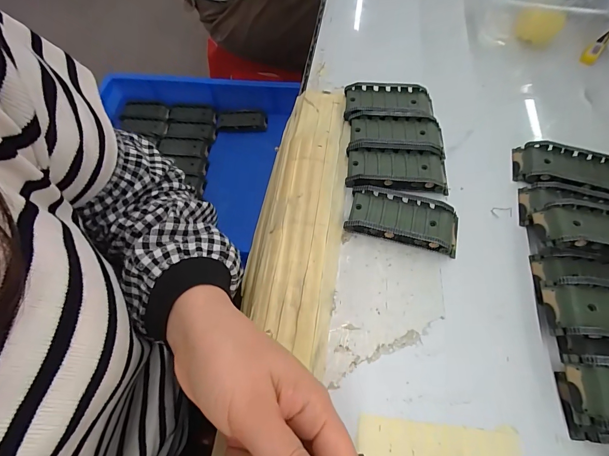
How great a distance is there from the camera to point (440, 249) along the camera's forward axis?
11.11 inches

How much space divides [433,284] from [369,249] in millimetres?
60

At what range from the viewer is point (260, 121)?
2.216 feet

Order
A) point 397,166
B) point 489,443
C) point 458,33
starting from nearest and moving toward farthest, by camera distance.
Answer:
point 489,443 < point 397,166 < point 458,33

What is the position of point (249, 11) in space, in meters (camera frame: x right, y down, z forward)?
(-0.121, -0.473, 0.728)

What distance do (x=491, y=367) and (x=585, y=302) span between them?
8.5cm

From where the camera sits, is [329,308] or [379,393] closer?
[379,393]

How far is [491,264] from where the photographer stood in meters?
0.289

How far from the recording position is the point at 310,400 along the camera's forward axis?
0.587 ft

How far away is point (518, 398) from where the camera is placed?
0.785 ft

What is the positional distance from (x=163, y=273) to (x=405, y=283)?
189mm

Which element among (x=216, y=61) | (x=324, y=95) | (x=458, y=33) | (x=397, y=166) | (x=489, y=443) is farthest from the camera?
(x=216, y=61)

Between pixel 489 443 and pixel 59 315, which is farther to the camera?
pixel 489 443

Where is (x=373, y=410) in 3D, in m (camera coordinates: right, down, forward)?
(0.049, 0.129, 0.235)

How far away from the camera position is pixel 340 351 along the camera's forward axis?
25.3 cm

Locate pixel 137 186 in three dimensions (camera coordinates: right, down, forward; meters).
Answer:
(-0.138, -0.034, 0.275)

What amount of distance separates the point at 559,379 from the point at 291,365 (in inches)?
8.15

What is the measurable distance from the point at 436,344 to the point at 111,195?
0.929 feet

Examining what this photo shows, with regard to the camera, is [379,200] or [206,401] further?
[379,200]

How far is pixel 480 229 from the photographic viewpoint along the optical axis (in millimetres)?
307

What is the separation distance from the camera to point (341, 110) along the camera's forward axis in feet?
1.238

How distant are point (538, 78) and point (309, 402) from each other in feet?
1.740

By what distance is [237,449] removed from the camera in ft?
0.645
